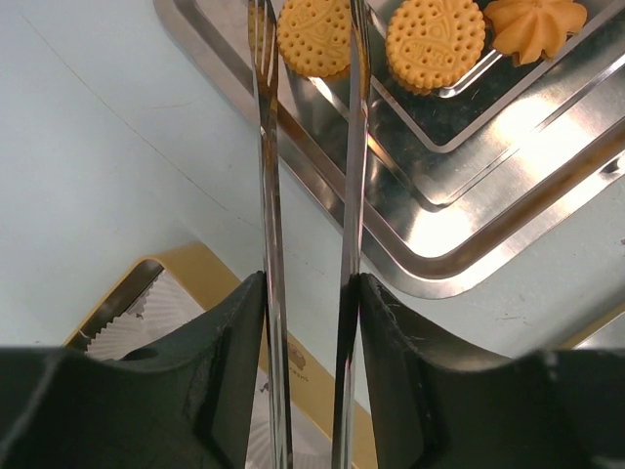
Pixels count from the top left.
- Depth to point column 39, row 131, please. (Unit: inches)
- I'd estimate 10.0 in.
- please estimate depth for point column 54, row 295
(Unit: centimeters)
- Roughly 27.0 cm from the viewpoint.
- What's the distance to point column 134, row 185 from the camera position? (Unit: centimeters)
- Close to 24.7 cm.
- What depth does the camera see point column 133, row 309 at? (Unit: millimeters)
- 230 mm, roughly.
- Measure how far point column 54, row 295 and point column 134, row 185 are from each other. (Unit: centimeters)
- Approximately 10.5 cm.
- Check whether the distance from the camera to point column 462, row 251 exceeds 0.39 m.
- No
